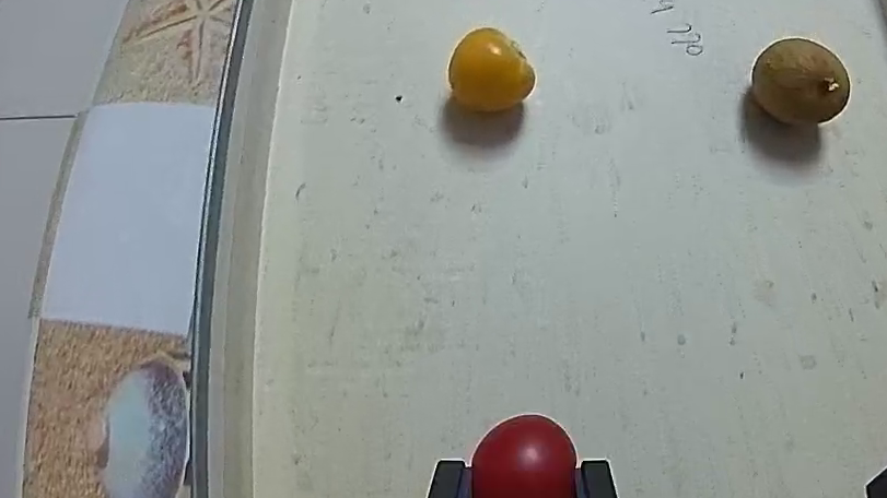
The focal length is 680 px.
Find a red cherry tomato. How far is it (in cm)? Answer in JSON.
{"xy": [523, 472], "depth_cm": 11.6}
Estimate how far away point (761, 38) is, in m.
0.20
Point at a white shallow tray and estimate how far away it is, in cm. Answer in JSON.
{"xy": [267, 21], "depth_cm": 16.5}
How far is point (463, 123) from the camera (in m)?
0.18
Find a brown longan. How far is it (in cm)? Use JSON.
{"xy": [800, 81], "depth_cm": 16.8}
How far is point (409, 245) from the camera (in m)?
0.17
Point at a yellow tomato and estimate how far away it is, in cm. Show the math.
Position in the image: (490, 69)
Opposite edges: (446, 72), (534, 72)
Size in the image = 534 - 446 = 88 px
True size: about 2.2 cm
Distance from the camera = focal length * true size / size in the image = 680 * 2.2 / 88 = 17.0 cm
